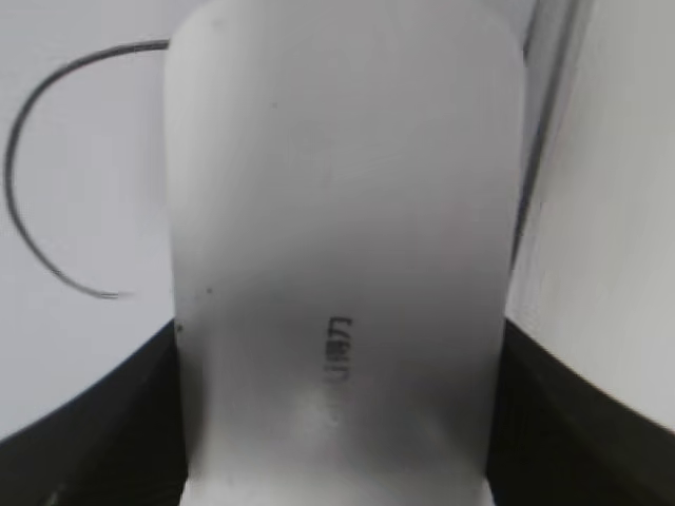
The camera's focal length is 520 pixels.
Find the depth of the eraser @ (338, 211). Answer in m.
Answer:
0.09 m
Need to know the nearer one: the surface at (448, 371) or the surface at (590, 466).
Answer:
the surface at (590, 466)
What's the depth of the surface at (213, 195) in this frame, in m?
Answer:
0.09 m
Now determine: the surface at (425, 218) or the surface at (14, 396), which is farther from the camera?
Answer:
the surface at (14, 396)
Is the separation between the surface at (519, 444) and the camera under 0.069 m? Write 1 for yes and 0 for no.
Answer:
0
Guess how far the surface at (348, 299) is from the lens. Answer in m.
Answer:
0.09 m
